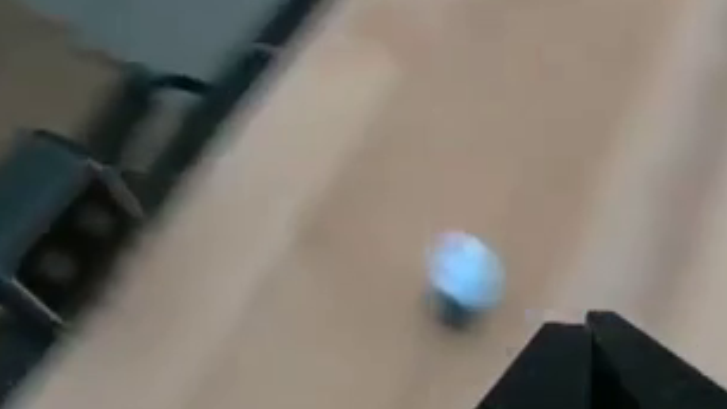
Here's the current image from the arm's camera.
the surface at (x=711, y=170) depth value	0.291 m
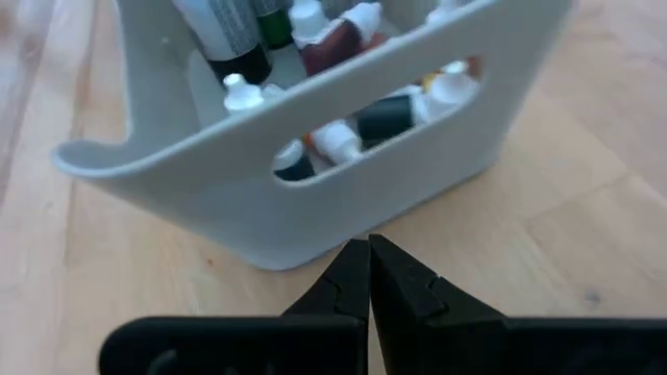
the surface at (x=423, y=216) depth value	0.135 m
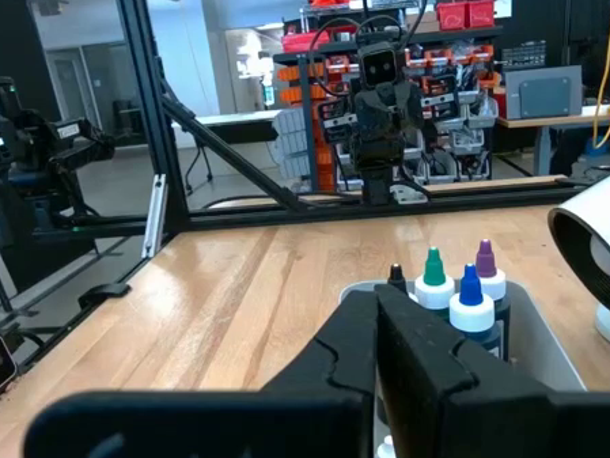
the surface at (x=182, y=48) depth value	4.526 m
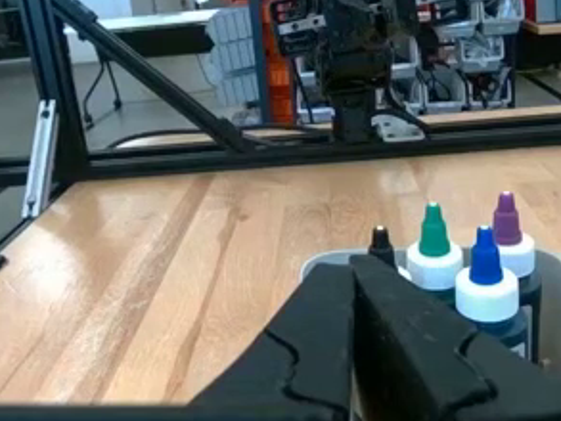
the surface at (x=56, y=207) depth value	0.709 m
